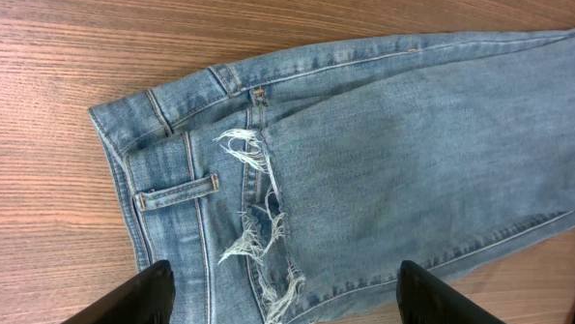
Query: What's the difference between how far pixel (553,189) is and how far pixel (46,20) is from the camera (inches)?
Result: 6.7 inches
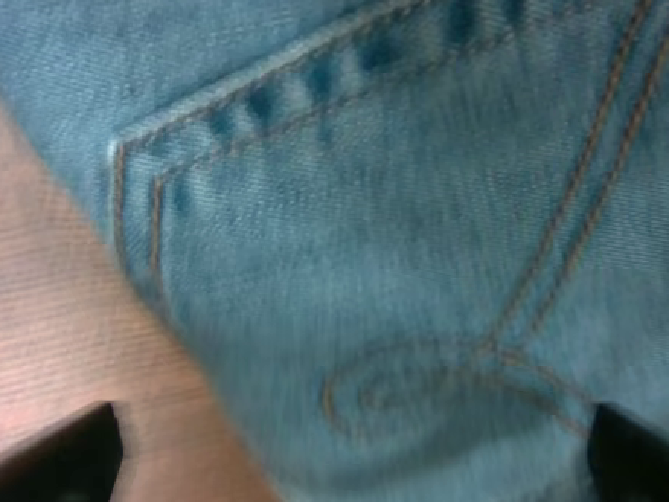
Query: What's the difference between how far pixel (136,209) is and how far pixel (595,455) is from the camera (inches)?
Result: 1.3 inches
